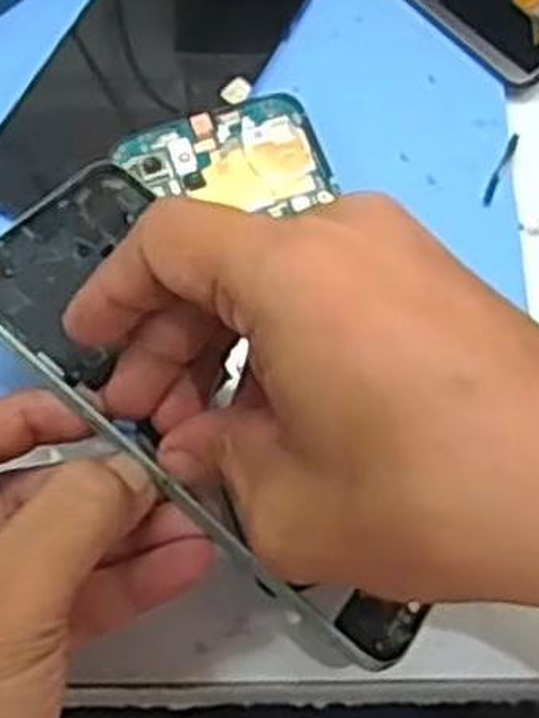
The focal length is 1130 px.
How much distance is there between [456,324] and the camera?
24.4cm

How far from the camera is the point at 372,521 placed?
0.243 m

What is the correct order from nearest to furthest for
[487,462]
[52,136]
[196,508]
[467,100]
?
[487,462]
[196,508]
[467,100]
[52,136]

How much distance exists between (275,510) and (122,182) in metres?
0.147

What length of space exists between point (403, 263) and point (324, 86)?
0.188 meters

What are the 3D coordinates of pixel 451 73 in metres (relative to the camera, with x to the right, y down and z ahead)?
(0.070, -0.109, 0.421)

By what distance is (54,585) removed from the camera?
27.4 centimetres

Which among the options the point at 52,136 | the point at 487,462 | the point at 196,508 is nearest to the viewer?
the point at 487,462

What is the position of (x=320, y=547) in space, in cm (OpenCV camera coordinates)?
(1.1, 4.1, 25.2)

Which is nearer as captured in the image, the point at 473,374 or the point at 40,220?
the point at 473,374

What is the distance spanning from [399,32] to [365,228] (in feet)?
0.673

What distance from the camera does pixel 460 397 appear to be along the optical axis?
23.7 cm

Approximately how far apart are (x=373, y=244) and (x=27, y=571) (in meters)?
0.112

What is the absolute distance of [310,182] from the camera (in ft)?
1.278

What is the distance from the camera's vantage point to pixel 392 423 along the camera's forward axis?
0.238 metres

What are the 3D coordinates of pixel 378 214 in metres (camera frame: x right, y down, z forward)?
(0.025, -0.033, 0.255)

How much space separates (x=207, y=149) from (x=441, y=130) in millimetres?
90

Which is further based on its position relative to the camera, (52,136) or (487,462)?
(52,136)

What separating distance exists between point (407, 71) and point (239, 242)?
199mm

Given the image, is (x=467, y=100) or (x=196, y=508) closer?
(x=196, y=508)

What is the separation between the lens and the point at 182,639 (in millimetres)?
359

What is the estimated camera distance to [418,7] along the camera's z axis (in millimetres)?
430

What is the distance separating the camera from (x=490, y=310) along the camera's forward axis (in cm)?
25.2
